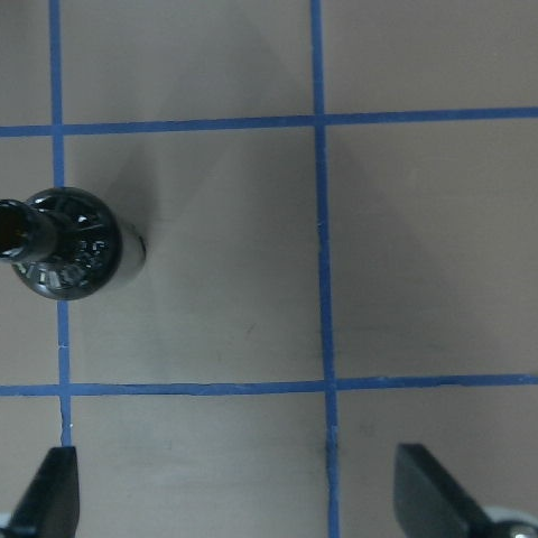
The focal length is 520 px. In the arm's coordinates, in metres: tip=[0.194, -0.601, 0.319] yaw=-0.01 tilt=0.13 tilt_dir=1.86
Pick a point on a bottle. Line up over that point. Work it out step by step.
Bottle: pixel (66, 246)
Going straight down, the gripper lands at: (219, 339)
Offset right in the image: about -0.087 m
Offset up in the image: about 0.074 m
Image right, in the arm's axes = (cos(yaw), sin(yaw)) = (cos(-0.01), sin(-0.01)) = (1.000, -0.010)
Image up, in the arm's axes = (-sin(yaw), cos(yaw)) = (0.010, 1.000)
Move = offset right * image right + offset up * image up = -0.087 * (1.000, -0.010) + 0.074 * (0.010, 1.000) = (-0.086, 0.075) m
Target = tip + move = (0.194, -0.601) + (-0.086, 0.075) = (0.108, -0.526) m
Distance to move = sqrt((-0.086)^2 + 0.075^2) = 0.114 m
Lined up already (within 0.02 m)? 0.114 >= 0.02, so no
